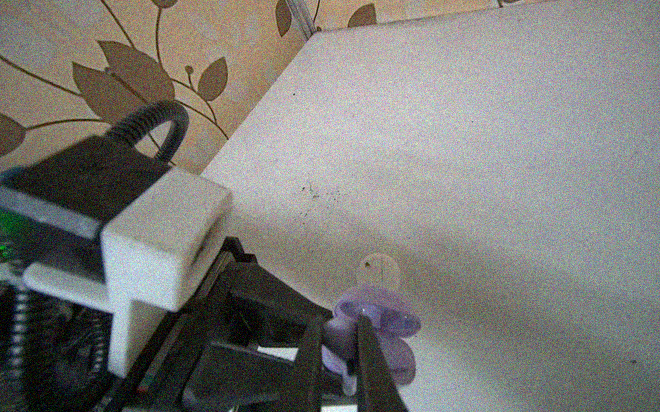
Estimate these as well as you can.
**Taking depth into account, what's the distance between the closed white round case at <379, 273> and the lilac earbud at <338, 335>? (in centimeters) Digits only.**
17.3

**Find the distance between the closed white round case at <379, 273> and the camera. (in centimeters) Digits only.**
25.3

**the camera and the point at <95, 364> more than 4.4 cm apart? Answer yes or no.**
Yes

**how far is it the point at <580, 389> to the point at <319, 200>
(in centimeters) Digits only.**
31.5

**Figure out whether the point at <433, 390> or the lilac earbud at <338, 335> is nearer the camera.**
lilac earbud at <338, 335>

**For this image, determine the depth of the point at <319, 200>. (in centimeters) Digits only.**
36.5

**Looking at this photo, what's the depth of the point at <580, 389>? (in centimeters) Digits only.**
17.4

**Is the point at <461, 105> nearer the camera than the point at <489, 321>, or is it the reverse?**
point at <489, 321>

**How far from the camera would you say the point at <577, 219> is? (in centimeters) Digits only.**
22.4

